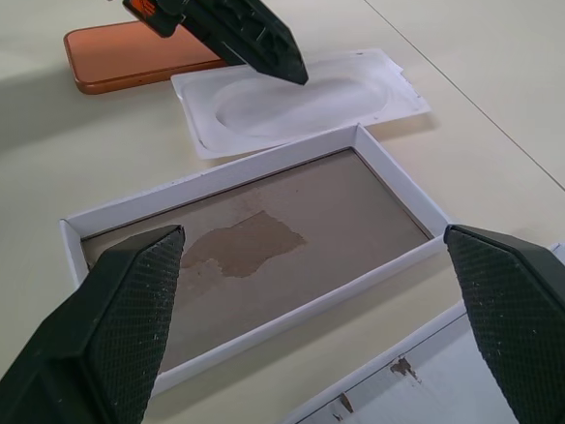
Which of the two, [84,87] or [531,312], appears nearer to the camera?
[531,312]

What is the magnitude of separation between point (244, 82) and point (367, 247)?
0.156m

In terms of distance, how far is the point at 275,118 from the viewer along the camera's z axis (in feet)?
0.907

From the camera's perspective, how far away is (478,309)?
0.087 meters

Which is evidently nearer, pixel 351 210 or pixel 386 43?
pixel 351 210

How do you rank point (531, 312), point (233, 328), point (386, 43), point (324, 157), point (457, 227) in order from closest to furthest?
1. point (531, 312)
2. point (457, 227)
3. point (233, 328)
4. point (324, 157)
5. point (386, 43)

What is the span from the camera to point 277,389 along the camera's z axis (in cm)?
16.9

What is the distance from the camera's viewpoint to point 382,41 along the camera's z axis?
36.0cm

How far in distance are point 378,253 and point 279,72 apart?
0.146m

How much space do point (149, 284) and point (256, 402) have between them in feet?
0.370

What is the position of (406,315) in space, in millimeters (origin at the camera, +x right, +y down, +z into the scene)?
(63, 52, 193)

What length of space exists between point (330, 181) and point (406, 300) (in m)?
0.088

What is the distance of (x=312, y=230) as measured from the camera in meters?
0.223

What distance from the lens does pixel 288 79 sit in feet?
0.918

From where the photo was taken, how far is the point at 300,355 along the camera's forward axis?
179 mm

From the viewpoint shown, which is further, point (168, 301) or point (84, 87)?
point (84, 87)

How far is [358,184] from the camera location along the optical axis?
246mm

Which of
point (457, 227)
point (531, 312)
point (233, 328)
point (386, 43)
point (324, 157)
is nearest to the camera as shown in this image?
point (531, 312)

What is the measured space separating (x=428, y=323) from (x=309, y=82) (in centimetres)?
20.4

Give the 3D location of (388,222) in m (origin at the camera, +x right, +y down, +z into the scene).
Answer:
(0.064, 0.006, 0.229)

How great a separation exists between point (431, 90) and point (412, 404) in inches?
9.79

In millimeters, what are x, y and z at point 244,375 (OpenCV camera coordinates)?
(-17, 74, 172)

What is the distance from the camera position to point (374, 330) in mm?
187
